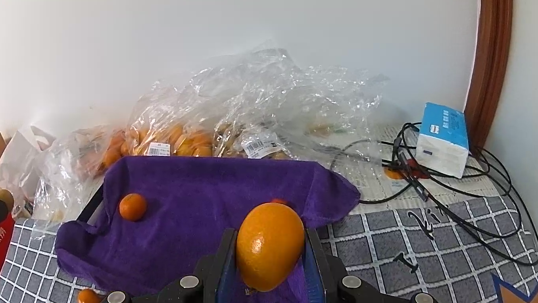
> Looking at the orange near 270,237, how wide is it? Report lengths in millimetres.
29 mm
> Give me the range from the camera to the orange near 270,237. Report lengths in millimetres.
100 mm
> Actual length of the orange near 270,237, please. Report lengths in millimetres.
41 mm
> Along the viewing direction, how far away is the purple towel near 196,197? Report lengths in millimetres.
327 mm
